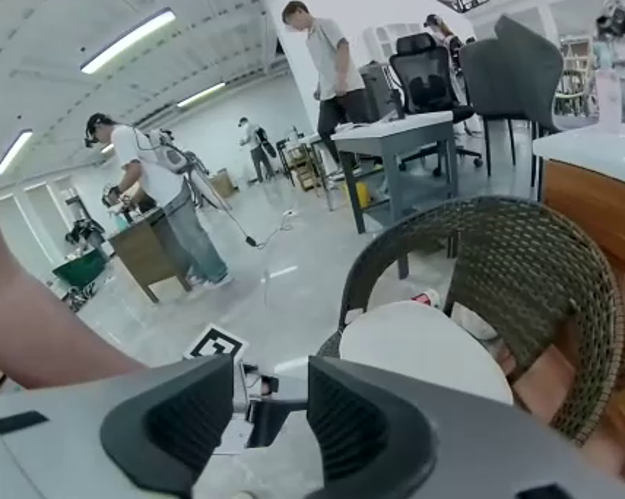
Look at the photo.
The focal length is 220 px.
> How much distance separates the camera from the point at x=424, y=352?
1.5 ft
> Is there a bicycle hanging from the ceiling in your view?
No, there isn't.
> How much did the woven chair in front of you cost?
I can't tell what the woven chair cost from what I see.
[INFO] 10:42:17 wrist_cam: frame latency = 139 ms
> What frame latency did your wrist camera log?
The logged frame latency was 139 ms.
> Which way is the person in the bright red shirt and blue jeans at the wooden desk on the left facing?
The person in jeans at that desk is wearing a white shirt, not a red one, and is facing left.
